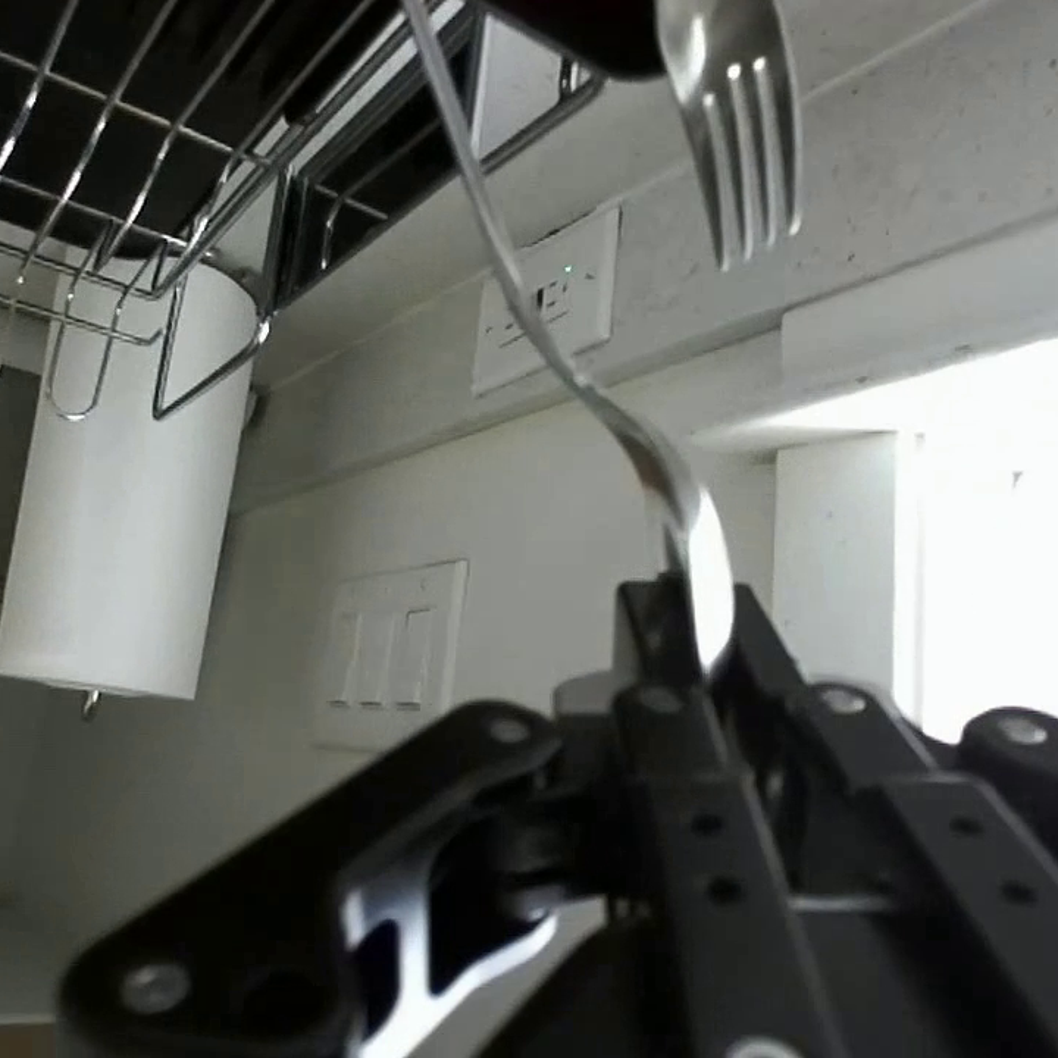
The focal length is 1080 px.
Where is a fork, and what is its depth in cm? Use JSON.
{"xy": [750, 196], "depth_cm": 17.9}
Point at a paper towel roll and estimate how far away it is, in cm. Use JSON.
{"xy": [130, 475], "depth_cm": 66.8}
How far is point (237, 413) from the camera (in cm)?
74.7
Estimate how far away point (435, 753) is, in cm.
11.4
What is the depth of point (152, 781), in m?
1.035
